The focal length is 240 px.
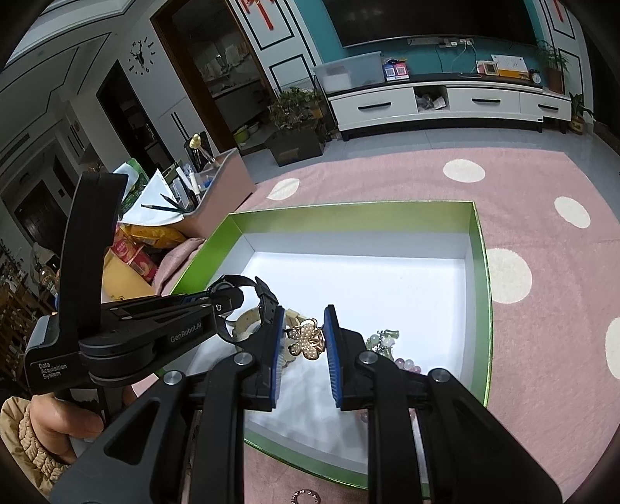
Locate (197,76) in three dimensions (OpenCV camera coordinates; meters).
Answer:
(-1.204, -1.920, 1.886)

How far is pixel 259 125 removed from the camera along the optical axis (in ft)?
10.755

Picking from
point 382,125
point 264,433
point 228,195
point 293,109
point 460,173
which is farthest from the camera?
point 293,109

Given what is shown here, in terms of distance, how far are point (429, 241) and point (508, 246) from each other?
104mm

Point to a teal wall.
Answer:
[426,54]

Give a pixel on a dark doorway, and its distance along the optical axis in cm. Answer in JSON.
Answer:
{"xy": [217, 69], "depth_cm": 292.2}

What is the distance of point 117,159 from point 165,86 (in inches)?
59.61

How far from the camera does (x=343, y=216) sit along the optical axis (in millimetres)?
227

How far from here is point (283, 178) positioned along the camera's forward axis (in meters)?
0.468

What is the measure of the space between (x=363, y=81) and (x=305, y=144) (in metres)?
0.629

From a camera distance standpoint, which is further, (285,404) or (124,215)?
(124,215)

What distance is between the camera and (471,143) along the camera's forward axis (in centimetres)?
112.4

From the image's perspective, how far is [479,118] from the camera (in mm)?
1158

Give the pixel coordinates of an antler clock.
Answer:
(141, 58)

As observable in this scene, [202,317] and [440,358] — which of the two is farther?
[440,358]

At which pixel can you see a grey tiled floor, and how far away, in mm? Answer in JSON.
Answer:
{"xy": [426, 144], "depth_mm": 1273}

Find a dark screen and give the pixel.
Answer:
(426,19)

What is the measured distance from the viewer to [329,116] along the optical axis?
1689mm

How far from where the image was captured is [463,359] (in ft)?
0.471

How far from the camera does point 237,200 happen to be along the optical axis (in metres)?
0.463

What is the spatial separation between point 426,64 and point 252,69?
113.28 inches

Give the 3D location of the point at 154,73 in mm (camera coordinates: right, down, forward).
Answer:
(-1701, -1998, 1680)

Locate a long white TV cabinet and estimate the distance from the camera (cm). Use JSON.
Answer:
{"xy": [446, 103], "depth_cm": 121.3}
